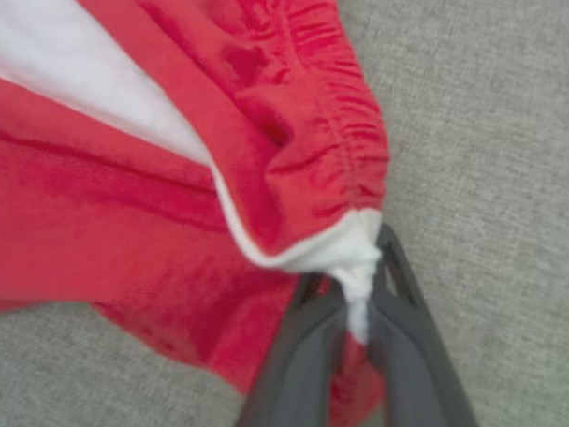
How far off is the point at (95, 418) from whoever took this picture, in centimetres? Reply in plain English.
Maybe 11.2 cm.
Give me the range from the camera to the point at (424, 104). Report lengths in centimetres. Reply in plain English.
Depth: 11.8 cm.
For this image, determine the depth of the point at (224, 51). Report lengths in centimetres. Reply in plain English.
12.0 cm.
